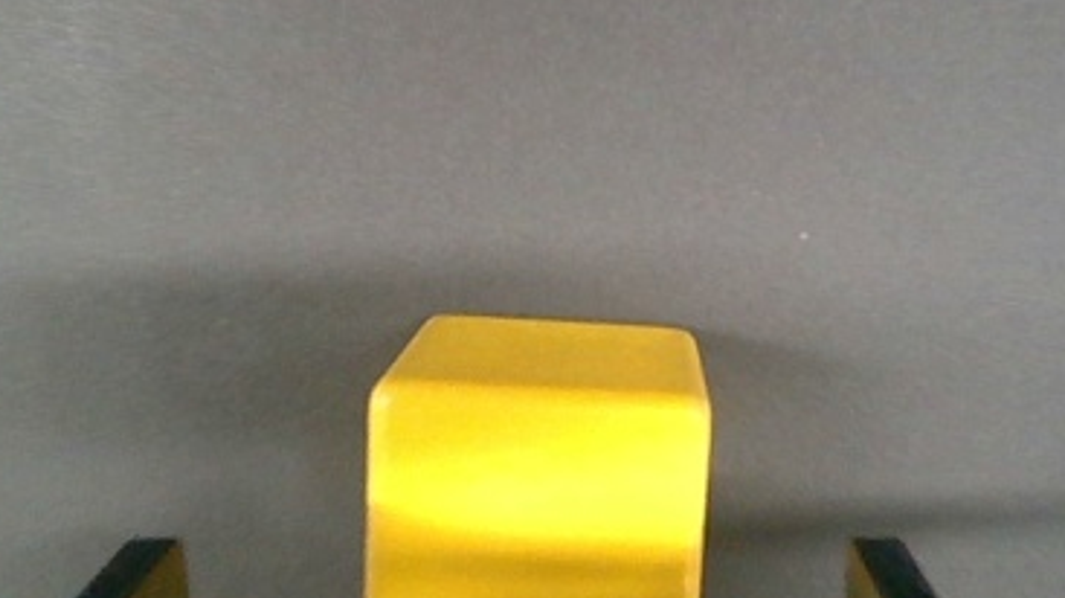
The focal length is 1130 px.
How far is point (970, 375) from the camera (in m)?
0.21
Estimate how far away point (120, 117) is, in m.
0.21
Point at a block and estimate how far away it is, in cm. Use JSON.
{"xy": [535, 512], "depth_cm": 15.6}
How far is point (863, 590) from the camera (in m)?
0.14
